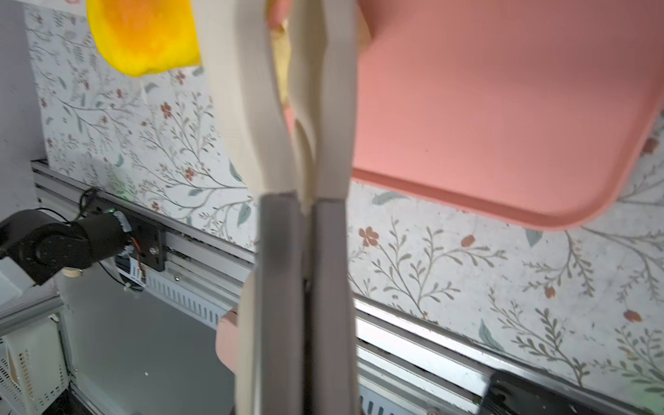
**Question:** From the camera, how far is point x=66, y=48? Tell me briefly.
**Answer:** Measured from the camera, point x=66, y=48 is 45.2 centimetres away.

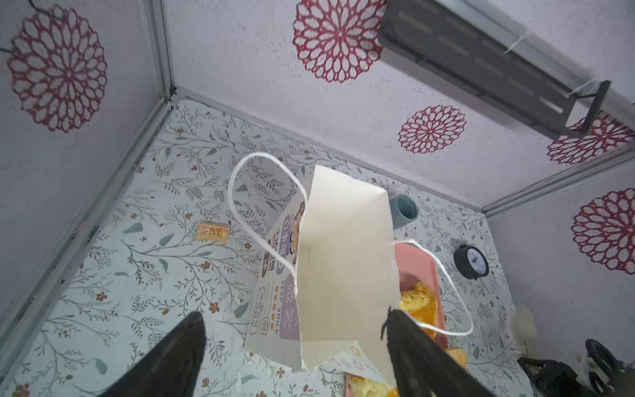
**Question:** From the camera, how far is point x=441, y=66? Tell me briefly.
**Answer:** Measured from the camera, point x=441, y=66 is 39.8 centimetres away.

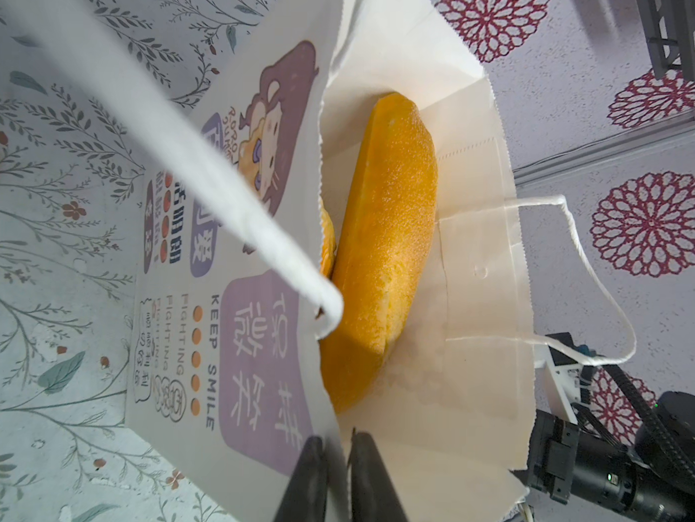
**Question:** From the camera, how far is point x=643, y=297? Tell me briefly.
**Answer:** Measured from the camera, point x=643, y=297 is 68.9 centimetres away.

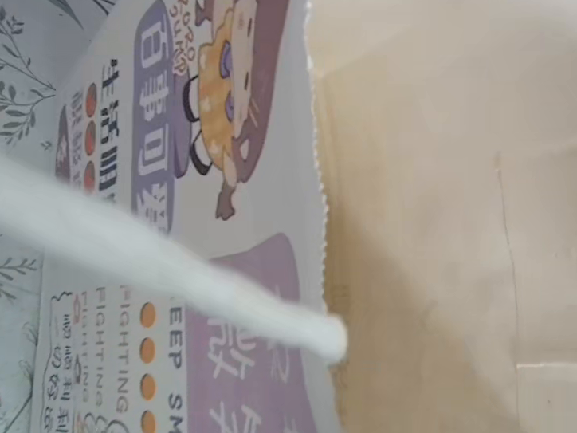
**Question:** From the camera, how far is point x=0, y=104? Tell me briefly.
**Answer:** Measured from the camera, point x=0, y=104 is 35.2 centimetres away.

